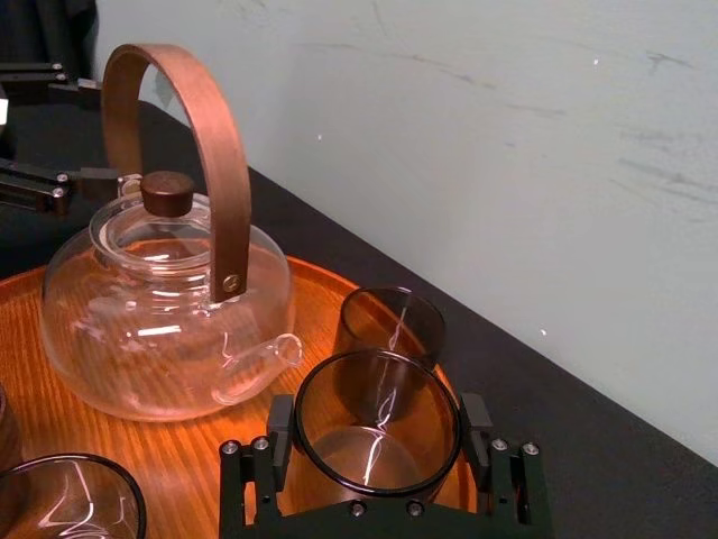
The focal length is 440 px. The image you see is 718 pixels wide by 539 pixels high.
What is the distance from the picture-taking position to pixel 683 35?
254mm

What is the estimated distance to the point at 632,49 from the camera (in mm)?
272

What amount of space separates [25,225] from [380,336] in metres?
0.33

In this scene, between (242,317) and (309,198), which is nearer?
(242,317)

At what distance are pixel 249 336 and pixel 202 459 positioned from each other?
0.236ft

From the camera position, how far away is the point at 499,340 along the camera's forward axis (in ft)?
1.22

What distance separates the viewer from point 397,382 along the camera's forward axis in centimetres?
19.8

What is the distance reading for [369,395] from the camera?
0.20m

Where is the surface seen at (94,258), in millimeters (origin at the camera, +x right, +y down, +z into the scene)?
(-138, -9, 227)

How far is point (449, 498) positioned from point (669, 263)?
21.2 centimetres

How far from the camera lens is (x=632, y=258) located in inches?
12.14

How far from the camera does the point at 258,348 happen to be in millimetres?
211

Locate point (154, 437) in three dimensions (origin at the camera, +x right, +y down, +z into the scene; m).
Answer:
(-0.114, 0.089, 0.242)

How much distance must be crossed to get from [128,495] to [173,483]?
6.4 cm

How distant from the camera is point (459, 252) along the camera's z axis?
406 mm

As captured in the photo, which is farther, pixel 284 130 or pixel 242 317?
pixel 284 130

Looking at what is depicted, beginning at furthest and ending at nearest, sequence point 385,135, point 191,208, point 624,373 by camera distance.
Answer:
point 385,135 → point 624,373 → point 191,208

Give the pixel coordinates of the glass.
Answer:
[377, 449]
